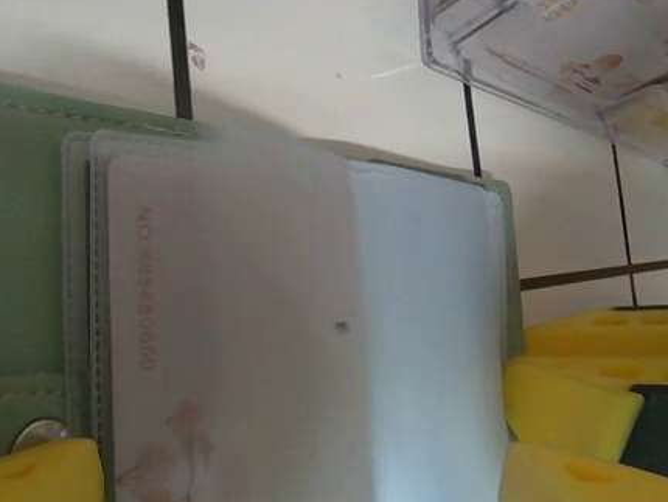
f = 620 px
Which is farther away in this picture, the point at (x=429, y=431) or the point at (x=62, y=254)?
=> point at (x=429, y=431)
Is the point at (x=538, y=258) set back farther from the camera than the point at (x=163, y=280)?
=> yes
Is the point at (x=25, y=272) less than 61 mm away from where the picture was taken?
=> no
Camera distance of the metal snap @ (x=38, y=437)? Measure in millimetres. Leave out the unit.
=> 93
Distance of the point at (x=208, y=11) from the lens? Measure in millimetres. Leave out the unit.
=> 128
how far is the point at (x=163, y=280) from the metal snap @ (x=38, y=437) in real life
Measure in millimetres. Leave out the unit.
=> 32
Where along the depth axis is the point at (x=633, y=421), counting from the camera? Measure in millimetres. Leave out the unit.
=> 138
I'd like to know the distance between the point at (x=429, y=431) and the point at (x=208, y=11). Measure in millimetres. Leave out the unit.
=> 107
